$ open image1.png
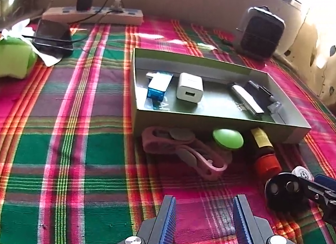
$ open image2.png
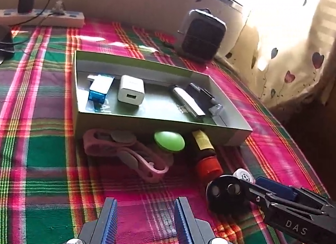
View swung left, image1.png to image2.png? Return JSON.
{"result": "no"}
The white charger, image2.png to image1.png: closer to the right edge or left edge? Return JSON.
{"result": "right edge"}
